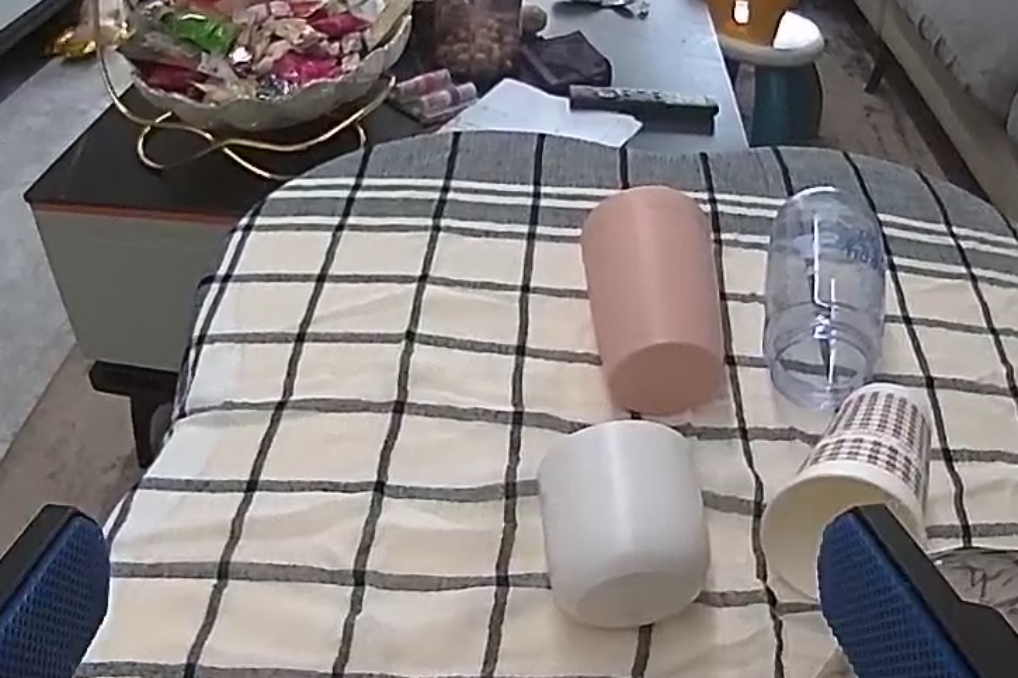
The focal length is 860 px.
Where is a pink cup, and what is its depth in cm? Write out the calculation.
Position in the image: (650, 299)
Edge pixels: (590, 312), (717, 294)
Size in pixels = √((717 - 590)² + (312 - 294)²) = 128 px
Actual size ≈ 6.6 cm
Depth = focal length × actual size / size in pixels = 860 × 6.6 / 128 = 44.3 cm
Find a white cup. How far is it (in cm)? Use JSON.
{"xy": [625, 541], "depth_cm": 31.1}
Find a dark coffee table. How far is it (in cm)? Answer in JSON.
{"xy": [250, 159], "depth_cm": 78.2}
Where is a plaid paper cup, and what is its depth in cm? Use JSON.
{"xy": [854, 484], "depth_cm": 31.0}
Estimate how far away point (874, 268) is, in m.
0.431
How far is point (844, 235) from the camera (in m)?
0.437
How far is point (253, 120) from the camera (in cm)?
72.6
